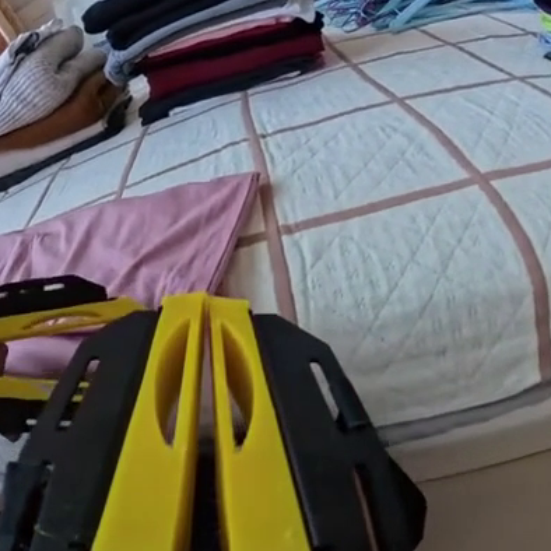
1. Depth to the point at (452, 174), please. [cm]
34
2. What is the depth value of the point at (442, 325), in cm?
27
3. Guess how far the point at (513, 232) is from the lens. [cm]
28
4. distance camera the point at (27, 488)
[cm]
6
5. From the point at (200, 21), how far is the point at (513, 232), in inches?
22
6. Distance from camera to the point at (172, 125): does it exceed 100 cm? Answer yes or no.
no
